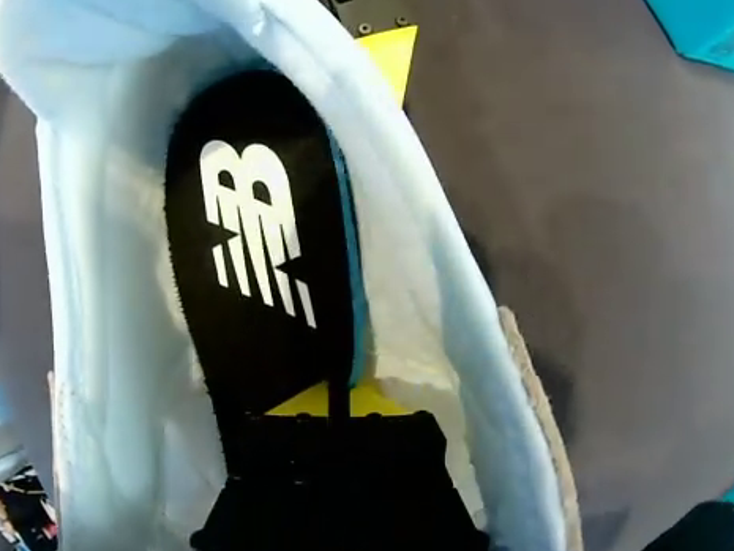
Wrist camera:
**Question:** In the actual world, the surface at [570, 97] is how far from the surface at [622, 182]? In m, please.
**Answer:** roughly 0.047 m

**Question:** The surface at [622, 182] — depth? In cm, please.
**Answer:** roughly 12.0 cm

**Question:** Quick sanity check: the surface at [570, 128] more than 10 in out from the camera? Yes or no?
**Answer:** no

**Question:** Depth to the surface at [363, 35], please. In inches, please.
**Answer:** roughly 4.9 in

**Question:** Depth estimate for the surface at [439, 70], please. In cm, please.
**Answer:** roughly 12.4 cm

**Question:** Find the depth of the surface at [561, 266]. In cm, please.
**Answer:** roughly 12.5 cm

